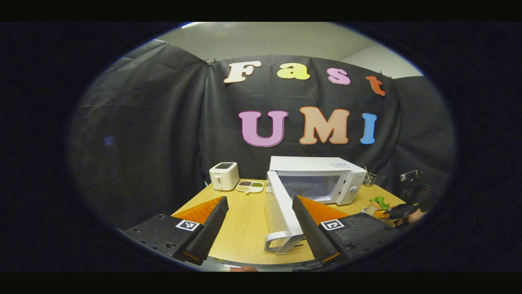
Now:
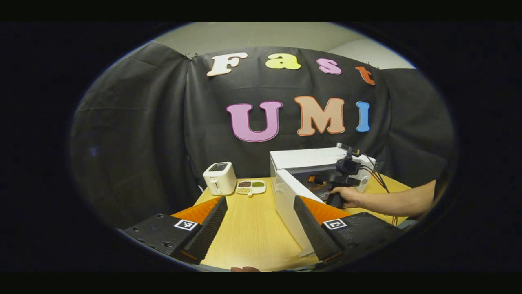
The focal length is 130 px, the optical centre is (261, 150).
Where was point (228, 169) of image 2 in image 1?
[233, 168]
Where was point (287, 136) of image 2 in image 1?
[290, 144]
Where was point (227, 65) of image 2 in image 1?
[242, 73]
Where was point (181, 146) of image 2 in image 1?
[195, 143]
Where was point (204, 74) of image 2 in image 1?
[221, 80]
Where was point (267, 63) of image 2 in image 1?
[279, 73]
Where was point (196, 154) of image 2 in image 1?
[207, 153]
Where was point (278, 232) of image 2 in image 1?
[262, 227]
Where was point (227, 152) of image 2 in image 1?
[235, 154]
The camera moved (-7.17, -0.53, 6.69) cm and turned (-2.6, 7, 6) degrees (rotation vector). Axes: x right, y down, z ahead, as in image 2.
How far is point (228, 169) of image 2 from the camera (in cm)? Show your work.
In image 1: (233, 168)
Lens distortion: small
Corrected for the turn = (233, 168) rotated by (2.6, -7, -6) degrees = (218, 166)
Shift in x = 218 - 228 = -10 px
Pixels from centre = 218 - 261 = -43 px
Depth = (focal length * move right - pixels from centre * move ahead) / shift = (130 * (-7.17) - (-43) * 6.69) / (-10) = (-932.1 - (-287.67)) / (-10) = -644.43 / (-10) = 64.4 cm
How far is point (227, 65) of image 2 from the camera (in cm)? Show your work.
In image 1: (242, 73)
Lens distortion: too large to triangulate
Estimated depth ≈ 59.1 cm
